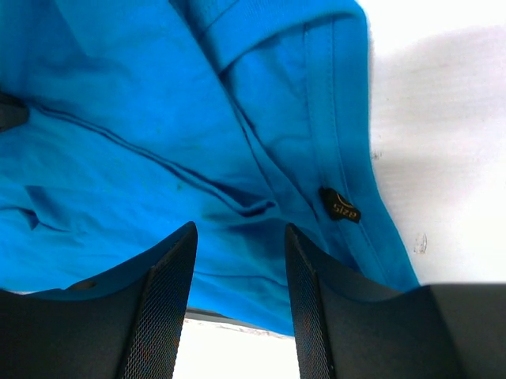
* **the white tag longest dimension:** Can't see any white tag
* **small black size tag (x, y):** (340, 205)
